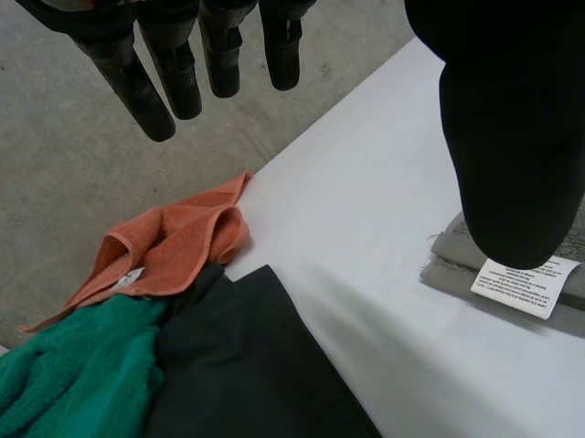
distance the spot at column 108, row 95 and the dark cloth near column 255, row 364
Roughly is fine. 529 millimeters.
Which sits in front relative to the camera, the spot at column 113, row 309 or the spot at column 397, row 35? The spot at column 113, row 309.
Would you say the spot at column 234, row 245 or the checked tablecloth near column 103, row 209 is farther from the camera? Not in this picture.
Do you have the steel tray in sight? Nope.
